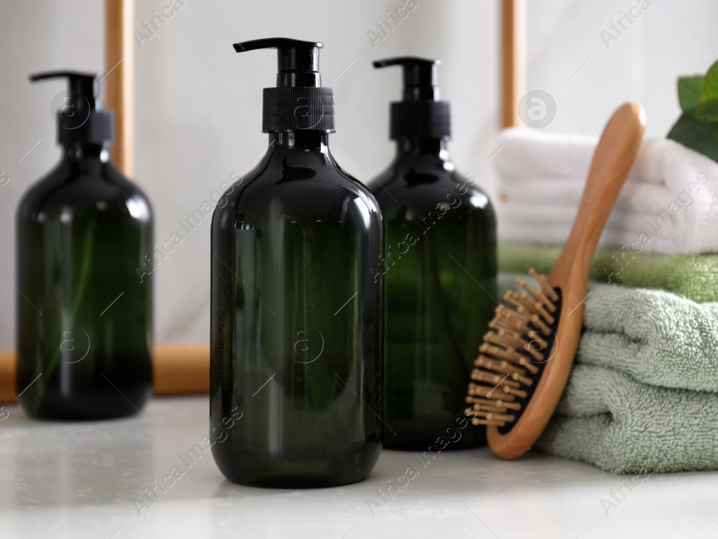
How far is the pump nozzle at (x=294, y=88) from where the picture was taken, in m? 0.593 m.
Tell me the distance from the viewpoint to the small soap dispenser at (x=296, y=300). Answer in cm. 58.5 cm.
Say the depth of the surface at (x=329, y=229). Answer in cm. 58.4 cm.
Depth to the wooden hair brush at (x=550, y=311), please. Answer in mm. 660 mm.
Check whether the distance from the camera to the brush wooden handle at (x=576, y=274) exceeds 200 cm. Nope.
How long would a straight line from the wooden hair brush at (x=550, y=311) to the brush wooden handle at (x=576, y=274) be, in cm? 2.2 cm.
